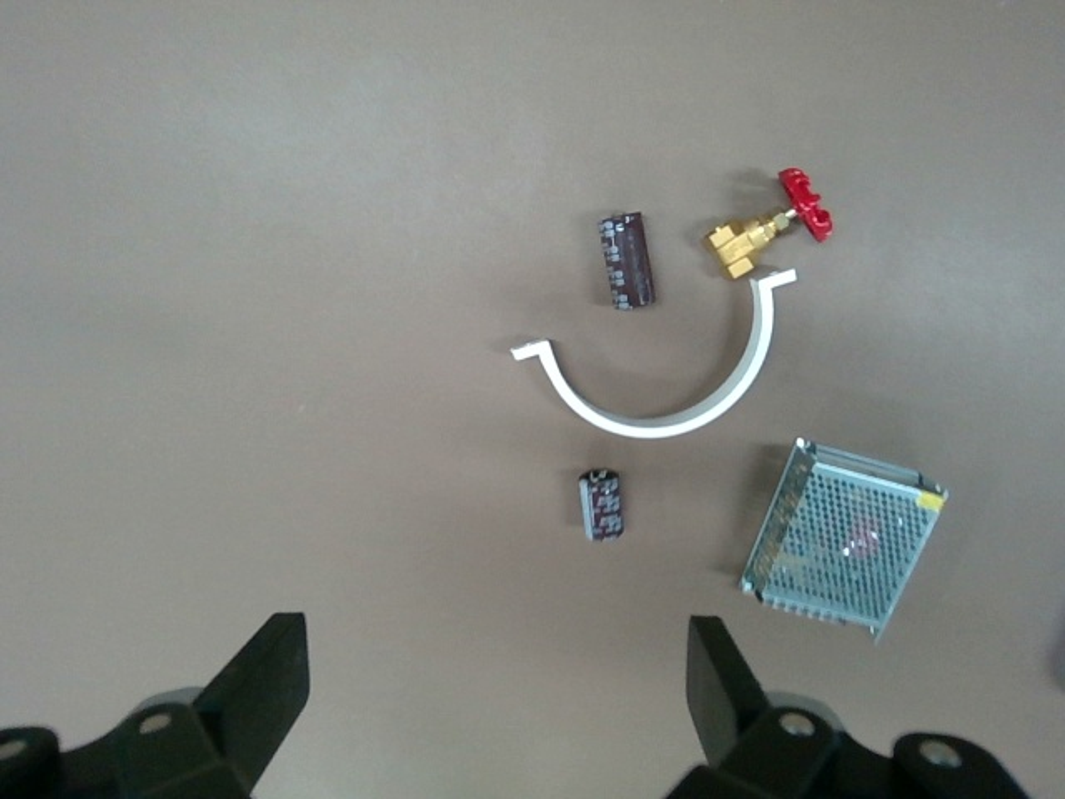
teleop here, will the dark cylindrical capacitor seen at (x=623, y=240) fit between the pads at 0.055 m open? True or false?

True

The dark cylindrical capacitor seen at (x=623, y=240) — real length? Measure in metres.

0.060 m

